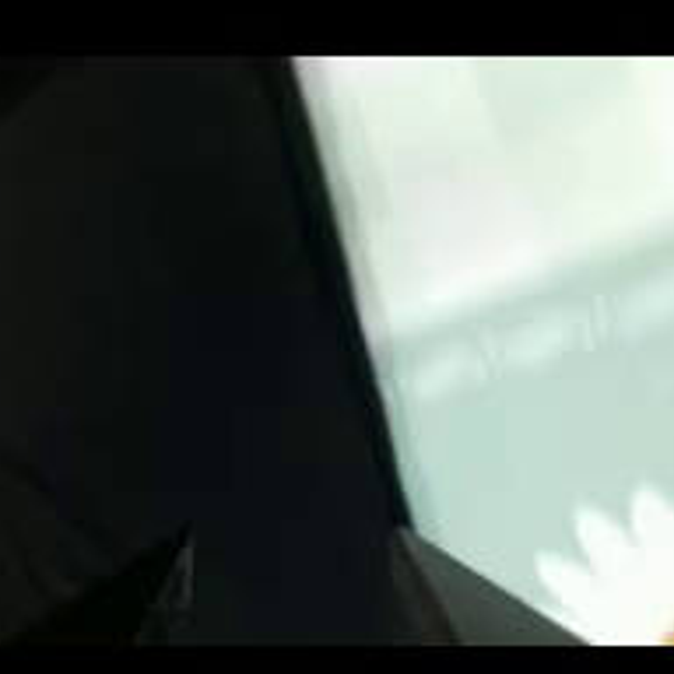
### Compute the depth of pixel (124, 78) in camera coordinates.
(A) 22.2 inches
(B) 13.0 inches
(B)

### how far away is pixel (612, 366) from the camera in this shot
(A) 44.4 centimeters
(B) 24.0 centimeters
(B)

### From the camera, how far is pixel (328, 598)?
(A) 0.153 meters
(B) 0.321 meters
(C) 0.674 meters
(B)

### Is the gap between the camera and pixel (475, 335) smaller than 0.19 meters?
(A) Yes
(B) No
(B)

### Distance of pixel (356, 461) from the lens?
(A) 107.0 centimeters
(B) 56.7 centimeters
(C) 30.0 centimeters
(C)

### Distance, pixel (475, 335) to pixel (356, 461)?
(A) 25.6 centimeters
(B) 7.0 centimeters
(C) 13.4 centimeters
(B)

